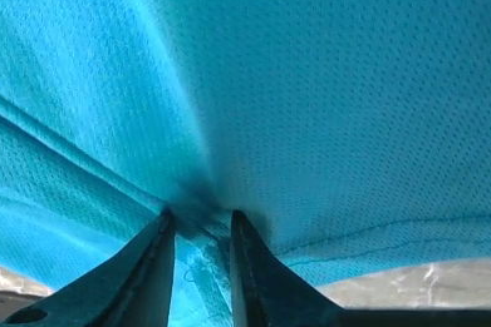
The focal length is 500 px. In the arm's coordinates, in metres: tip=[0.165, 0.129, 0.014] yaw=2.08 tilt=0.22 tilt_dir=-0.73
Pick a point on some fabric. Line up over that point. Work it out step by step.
Fabric: at (354, 54)
Going straight down, the gripper lands at: (200, 225)
Gap right in the image ≈ 0.031 m
Gap up in the image ≈ 0.068 m
Image right, in the arm's axes = (cos(yaw), sin(yaw)) = (cos(2.08), sin(2.08)) = (-0.487, 0.873)
Image up, in the arm's axes = (-sin(yaw), cos(yaw)) = (-0.873, -0.487)
Move = gap right × image right + gap up × image up = 0.031 × (-0.487, 0.873) + 0.068 × (-0.873, -0.487) = (-0.074, -0.006) m
New position = tip + move = (0.165, 0.129) + (-0.074, -0.006) = (0.091, 0.123) m
Distance to move = √((-0.074)² + (-0.006)²) = 0.074 m
Already lined up (within 0.02 m)? 0.074 ≥ 0.02, so no
